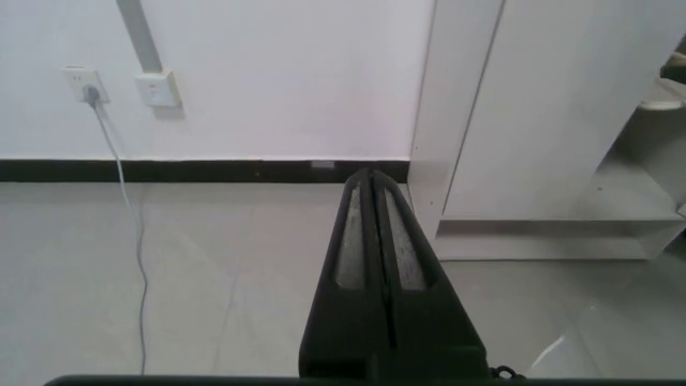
Kindly provide the distance between point (227, 273) and point (295, 85).
A) 40.4 cm
B) 63.3 cm
A
Kindly provide the distance between point (294, 40) and point (647, 130).
A) 73.4 cm
B) 8.0 cm
C) 35.1 cm
D) 16.8 cm
A
Kindly provide the distance between point (293, 256) and point (619, 309).
A) 64.3 cm
B) 31.3 cm
A
